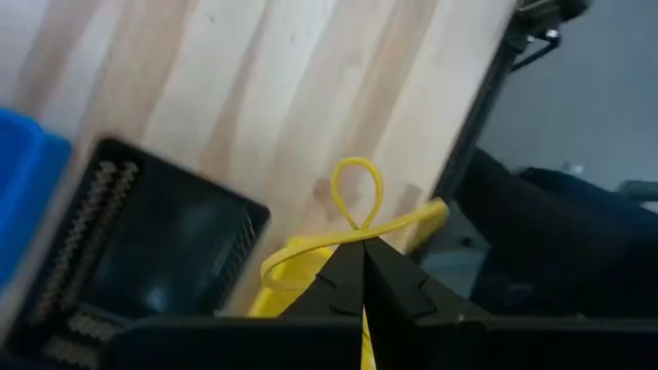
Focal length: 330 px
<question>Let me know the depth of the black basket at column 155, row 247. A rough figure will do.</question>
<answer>259 mm</answer>
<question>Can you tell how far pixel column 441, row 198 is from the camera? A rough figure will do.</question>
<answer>295 mm</answer>
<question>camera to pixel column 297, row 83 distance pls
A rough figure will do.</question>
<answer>260 mm</answer>
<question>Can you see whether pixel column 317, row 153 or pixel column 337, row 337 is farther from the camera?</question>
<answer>pixel column 317, row 153</answer>
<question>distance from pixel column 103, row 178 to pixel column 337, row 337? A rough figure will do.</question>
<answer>227 mm</answer>
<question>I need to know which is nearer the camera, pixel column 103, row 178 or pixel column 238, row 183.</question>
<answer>pixel column 103, row 178</answer>
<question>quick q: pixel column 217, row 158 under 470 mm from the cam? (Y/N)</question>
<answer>Y</answer>
